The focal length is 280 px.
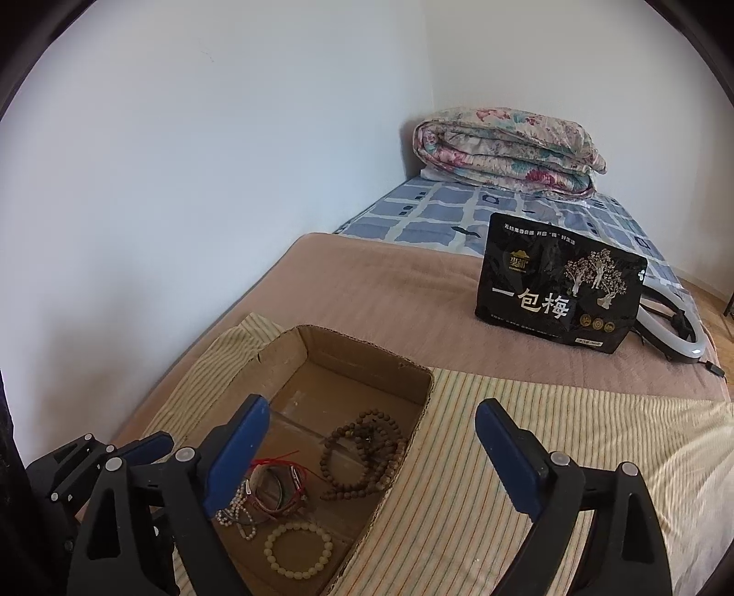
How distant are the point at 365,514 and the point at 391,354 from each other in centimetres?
15.1

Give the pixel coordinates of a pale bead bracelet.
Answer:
(298,550)

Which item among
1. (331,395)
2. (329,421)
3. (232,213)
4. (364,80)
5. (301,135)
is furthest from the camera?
(364,80)

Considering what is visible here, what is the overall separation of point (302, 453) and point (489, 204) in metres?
0.822

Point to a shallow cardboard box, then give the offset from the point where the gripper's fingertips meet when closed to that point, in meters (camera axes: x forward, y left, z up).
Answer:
(413, 366), offset (0.123, -0.039, -0.008)

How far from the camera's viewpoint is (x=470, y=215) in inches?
27.08

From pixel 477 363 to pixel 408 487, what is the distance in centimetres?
17.0

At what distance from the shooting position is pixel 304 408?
28.7 centimetres

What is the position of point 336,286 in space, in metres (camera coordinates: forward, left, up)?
(0.464, 0.054, 0.053)

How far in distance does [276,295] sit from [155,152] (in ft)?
1.019

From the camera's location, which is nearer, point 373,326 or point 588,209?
point 373,326

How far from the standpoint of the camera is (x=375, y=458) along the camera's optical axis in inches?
9.42

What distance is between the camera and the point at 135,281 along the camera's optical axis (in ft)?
0.945

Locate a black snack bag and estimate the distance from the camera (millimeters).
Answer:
(560, 288), 301 millimeters

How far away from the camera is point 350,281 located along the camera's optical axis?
474 mm

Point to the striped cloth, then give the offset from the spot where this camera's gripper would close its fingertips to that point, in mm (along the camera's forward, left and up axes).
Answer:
(451, 474), offset (97, -75, -108)

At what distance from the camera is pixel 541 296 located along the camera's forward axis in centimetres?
31.4

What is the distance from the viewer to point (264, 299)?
0.455 meters

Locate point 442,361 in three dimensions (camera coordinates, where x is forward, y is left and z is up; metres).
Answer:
(0.330, -0.088, -0.052)

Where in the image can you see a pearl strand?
[238,510]

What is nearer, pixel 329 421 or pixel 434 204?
pixel 329 421

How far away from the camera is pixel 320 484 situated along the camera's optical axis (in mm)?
226

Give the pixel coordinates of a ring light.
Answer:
[679, 335]
